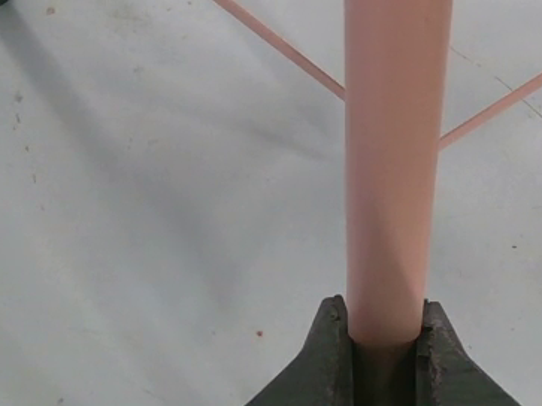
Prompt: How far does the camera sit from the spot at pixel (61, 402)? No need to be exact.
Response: 30 cm

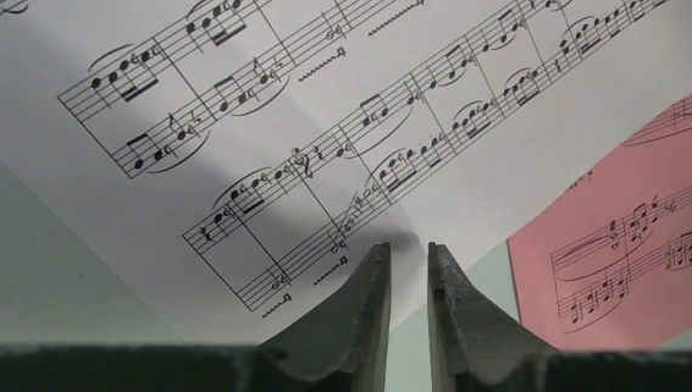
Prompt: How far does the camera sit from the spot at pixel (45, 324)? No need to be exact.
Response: 13 cm

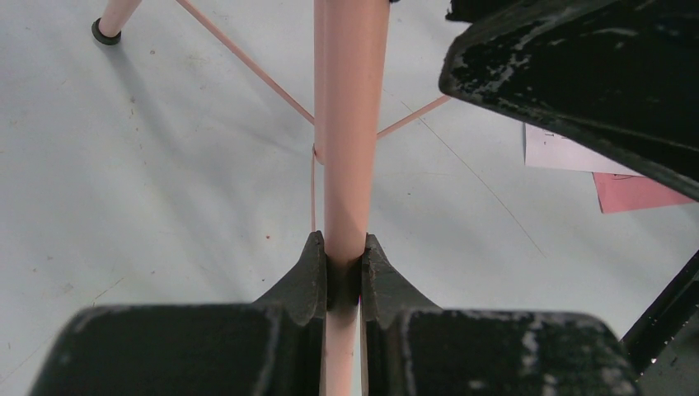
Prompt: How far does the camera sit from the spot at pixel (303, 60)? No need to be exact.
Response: 32 cm

